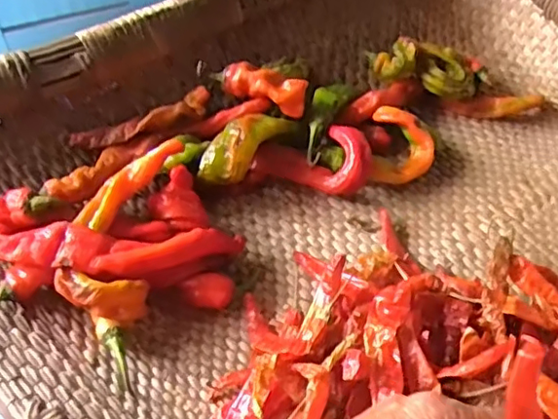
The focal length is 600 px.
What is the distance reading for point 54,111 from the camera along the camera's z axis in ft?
1.479

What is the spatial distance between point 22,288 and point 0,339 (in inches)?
1.39

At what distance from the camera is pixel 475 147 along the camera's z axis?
0.559 metres

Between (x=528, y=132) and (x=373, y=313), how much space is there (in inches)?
12.31

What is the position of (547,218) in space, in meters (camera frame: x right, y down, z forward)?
(0.227, 0.008, 0.505)

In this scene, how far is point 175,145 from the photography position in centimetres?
42.7

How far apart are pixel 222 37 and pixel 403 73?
17.2 centimetres

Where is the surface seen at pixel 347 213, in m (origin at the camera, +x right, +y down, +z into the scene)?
(0.056, 0.004, 0.489)

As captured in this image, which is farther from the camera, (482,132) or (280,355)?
(482,132)

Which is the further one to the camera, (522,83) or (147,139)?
(522,83)

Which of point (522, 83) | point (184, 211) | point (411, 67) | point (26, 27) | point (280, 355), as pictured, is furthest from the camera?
point (26, 27)

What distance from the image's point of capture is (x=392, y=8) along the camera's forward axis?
607 mm

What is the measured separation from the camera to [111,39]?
46.4 cm

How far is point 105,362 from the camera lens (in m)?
0.391

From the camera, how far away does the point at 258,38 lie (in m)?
0.538

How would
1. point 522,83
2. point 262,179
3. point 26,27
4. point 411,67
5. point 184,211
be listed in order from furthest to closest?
point 26,27
point 522,83
point 411,67
point 262,179
point 184,211

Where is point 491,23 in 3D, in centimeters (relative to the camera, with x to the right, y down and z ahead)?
(22.3, -19.5, 62.9)

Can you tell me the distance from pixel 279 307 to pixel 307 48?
261 millimetres

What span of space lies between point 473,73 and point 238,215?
0.905ft

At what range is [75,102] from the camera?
46.6cm

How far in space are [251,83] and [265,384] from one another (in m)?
0.249

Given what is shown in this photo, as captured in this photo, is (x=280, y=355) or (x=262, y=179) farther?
(x=262, y=179)

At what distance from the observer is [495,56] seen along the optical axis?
2.098ft
